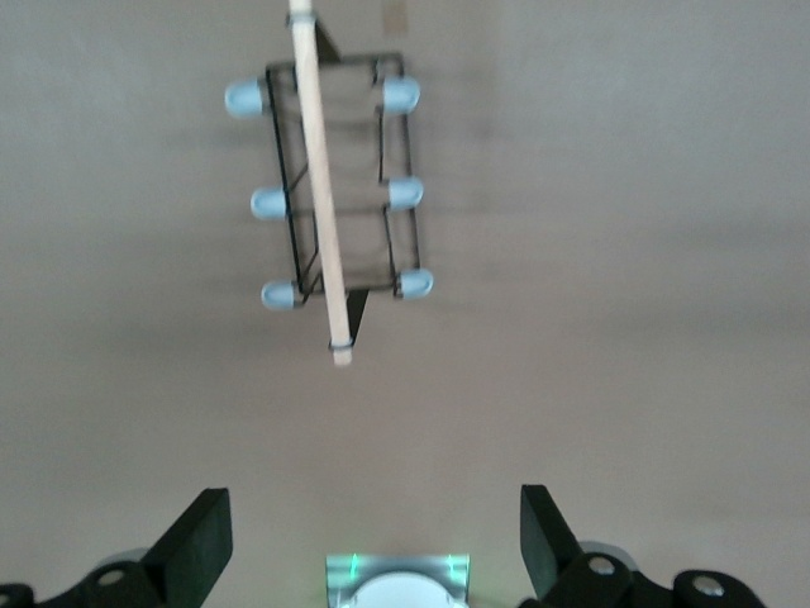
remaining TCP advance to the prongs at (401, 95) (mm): 197
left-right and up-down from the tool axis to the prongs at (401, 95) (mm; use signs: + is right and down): (5, -196)
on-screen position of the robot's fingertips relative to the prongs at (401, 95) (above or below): below
